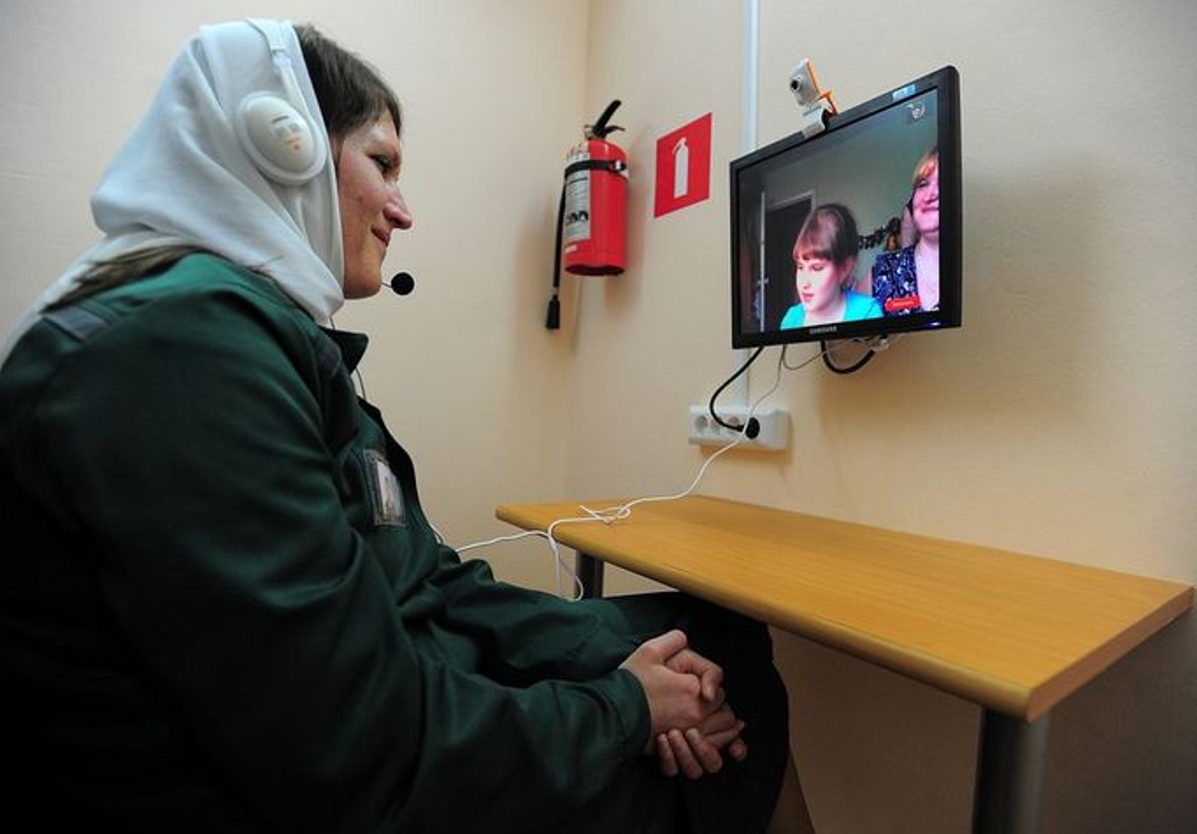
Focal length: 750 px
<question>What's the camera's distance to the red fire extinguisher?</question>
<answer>The depth at the red fire extinguisher is 158.6 cm.</answer>
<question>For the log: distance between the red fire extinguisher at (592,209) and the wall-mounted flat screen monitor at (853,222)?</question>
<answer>The direct distance between the red fire extinguisher at (592,209) and the wall-mounted flat screen monitor at (853,222) works out to 69.8 cm.</answer>
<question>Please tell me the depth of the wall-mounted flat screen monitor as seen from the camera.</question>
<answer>Seen from the camera, the wall-mounted flat screen monitor lies at a depth of 101.2 cm.</answer>
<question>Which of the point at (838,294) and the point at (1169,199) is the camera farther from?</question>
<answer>Between the point at (1169,199) and the point at (838,294), the one that lies farther from the camera is the point at (838,294).</answer>
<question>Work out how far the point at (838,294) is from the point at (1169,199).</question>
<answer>The actual distance between the point at (838,294) and the point at (1169,199) is close to 37.2 cm.</answer>
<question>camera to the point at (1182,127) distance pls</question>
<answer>The distance from the camera to the point at (1182,127) is 82.2 cm.</answer>
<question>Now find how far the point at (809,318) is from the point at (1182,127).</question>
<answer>distance from the point at (1182,127) to the point at (809,318) is roughly 45.6 cm</answer>
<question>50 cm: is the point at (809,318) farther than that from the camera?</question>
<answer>yes</answer>
